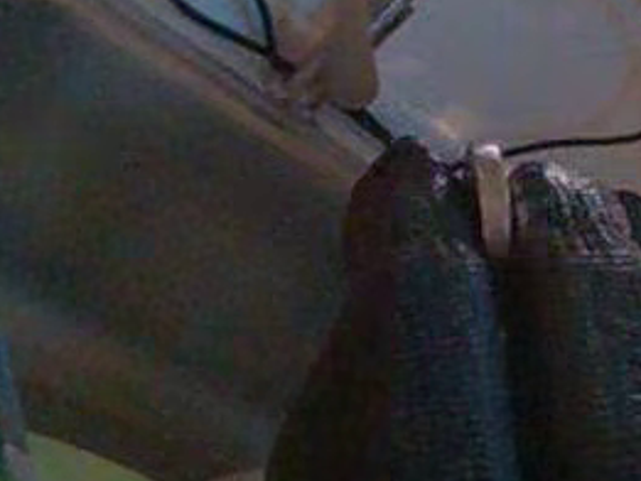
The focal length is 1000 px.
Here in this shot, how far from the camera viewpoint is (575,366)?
0.215 ft

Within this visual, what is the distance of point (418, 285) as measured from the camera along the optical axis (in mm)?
69

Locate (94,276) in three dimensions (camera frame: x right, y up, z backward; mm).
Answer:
(-113, -18, -514)

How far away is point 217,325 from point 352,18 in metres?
0.187

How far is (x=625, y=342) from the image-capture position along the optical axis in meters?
0.066

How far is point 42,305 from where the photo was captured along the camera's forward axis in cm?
50.9

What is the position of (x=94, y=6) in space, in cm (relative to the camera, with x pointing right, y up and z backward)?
(-9.6, 10.0, -42.4)

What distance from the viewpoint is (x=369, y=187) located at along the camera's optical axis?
0.295ft

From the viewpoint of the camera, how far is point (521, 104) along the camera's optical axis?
67.3 centimetres

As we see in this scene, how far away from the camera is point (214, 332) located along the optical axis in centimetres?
56.6

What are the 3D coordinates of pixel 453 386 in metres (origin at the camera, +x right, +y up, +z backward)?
(0.009, -0.010, -0.065)

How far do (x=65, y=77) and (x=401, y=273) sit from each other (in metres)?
0.383

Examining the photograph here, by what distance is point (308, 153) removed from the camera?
518 millimetres

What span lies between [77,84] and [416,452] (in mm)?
397

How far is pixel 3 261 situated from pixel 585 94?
1.348 feet

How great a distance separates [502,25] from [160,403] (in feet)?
1.020

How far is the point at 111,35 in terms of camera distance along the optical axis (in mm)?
427
